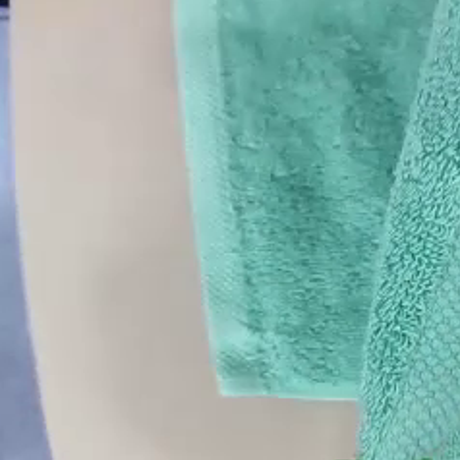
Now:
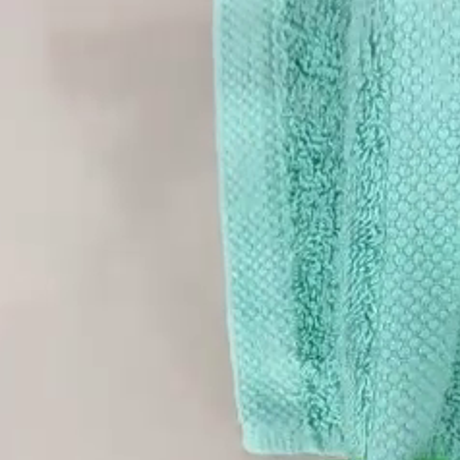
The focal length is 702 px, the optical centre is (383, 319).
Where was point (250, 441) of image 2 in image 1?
[223, 389]
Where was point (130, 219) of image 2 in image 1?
[141, 242]
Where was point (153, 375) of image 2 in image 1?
[161, 346]
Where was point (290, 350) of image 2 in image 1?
[245, 325]
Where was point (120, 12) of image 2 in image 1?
[127, 104]
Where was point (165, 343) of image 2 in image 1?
[167, 323]
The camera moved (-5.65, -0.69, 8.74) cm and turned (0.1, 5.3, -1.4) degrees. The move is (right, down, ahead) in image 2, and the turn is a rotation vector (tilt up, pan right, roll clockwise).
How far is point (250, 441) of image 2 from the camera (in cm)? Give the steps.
Same point in image 1: (223, 389)
Lens distortion: small
Without the rotation = (223, 389) rotated by (-0.1, -5.3, 1.4) degrees = (151, 387)
Disparity in x = 151 - 250 = -99 px
Pixels from centre = 151 - 383 = -232 px
Depth = (focal length * move right - pixels from centre * move ahead) / disparity = (702 * (-5.65) - (-232) * 8.74) / (-99) = (-3966.3 - (-2027.68)) / (-99) = -1938.62 / (-99) = 19.6 cm
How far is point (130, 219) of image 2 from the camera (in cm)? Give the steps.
Same point in image 1: (141, 242)
Lens distortion: too large to triangulate
Depth by eye: about 18.6 cm
